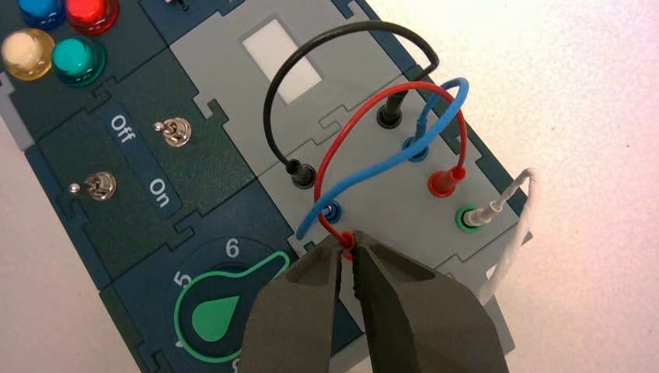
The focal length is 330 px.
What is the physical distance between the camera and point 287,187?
0.17 meters

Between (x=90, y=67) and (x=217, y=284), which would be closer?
(x=217, y=284)

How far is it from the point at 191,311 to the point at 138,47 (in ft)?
0.49

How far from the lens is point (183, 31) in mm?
185

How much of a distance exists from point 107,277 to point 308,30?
0.17m

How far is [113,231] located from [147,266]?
0.03m

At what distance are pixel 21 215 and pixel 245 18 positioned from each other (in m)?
0.25

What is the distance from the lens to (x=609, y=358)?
0.716ft

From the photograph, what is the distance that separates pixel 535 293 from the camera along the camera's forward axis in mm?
227

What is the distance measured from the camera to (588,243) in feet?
0.75

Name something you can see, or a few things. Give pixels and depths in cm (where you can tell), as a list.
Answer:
- red wire (403, 87)
- green knob (221, 311): 14.5 cm
- white wire (520, 236)
- blue wire (389, 162)
- black wire (339, 32)

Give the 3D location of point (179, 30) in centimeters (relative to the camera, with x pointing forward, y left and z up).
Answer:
(18.5, 8.3, 8.9)

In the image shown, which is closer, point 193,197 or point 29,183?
point 193,197

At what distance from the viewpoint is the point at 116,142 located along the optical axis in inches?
7.09

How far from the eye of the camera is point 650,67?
0.779ft

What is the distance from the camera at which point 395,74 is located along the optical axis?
0.17m

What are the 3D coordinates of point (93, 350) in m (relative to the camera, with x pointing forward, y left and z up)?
(0.249, 0.177, -0.124)

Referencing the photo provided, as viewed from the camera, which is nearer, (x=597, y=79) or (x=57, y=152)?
(x=57, y=152)
